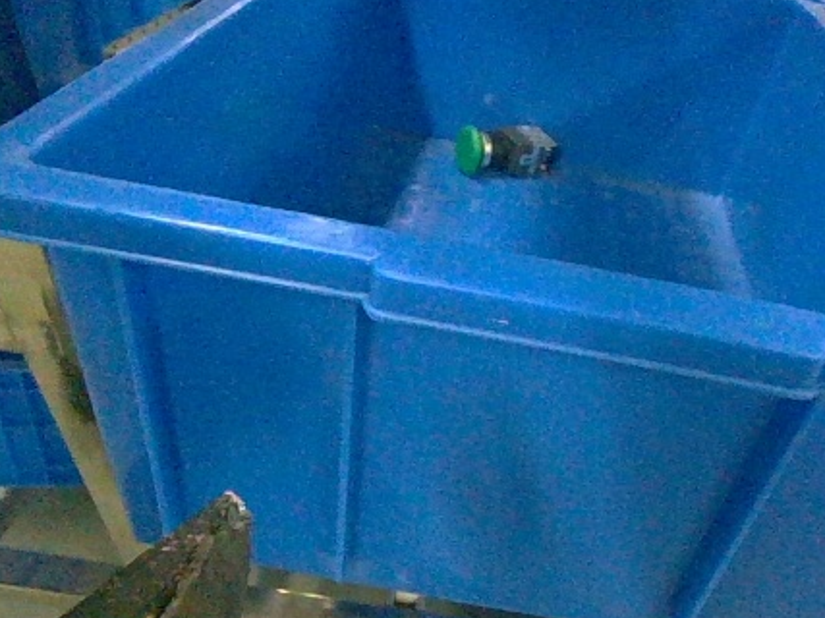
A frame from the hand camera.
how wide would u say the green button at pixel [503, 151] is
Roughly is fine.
Approximately 4 centimetres
